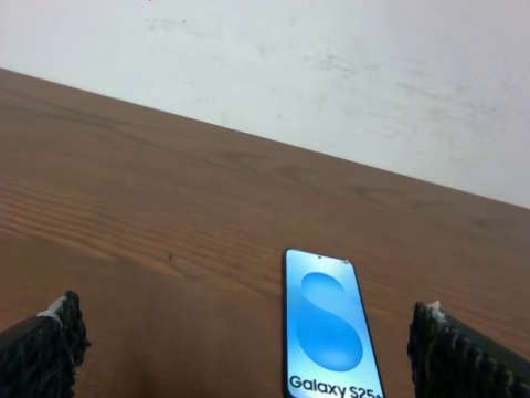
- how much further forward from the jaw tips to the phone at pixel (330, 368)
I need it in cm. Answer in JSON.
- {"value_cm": 11.3}
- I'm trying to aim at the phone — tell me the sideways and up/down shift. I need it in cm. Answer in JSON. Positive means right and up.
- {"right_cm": 6.0, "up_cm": -15.8}
